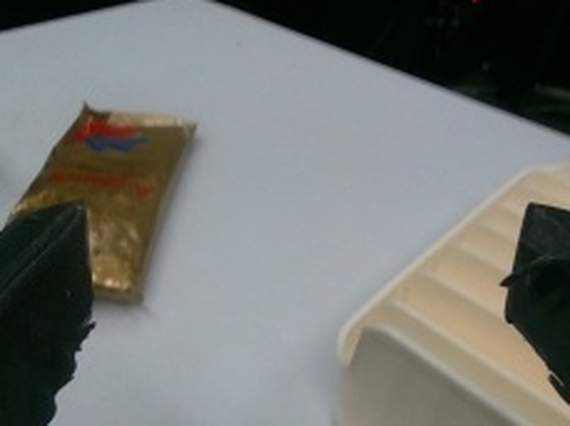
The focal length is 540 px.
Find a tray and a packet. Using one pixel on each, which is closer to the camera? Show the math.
Tray: pixel (456, 419), depth ~ 16.7 cm
Packet: pixel (113, 165), depth ~ 35.5 cm
Compare the depths: 16.7 < 35.5
Closer to the camera: tray
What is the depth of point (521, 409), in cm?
19.0
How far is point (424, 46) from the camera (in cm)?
185.0
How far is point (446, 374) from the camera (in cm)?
16.2
